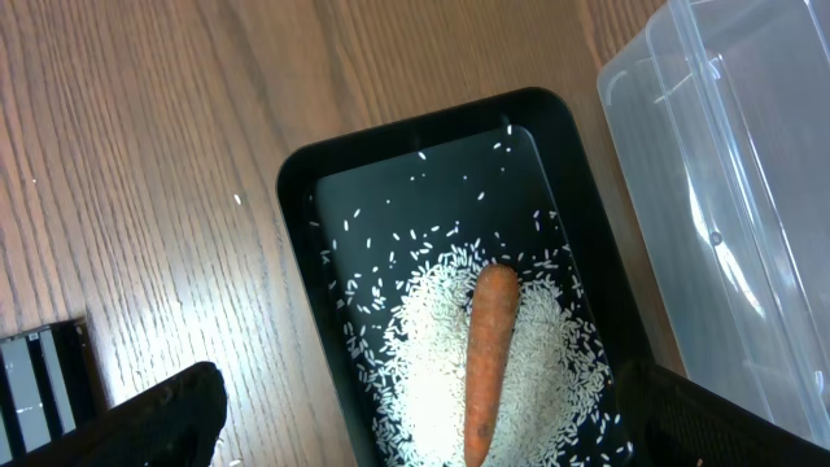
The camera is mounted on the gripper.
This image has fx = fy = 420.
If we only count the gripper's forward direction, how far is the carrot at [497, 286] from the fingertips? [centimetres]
approx. 14.9 cm

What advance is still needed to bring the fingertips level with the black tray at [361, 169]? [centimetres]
approx. 20.0 cm

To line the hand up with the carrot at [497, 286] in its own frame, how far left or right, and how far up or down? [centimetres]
right by 4.9 cm, down by 7.1 cm

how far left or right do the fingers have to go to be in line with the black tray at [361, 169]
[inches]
left by 1.5 in

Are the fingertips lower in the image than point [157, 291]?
yes

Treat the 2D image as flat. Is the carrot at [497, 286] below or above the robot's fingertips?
above

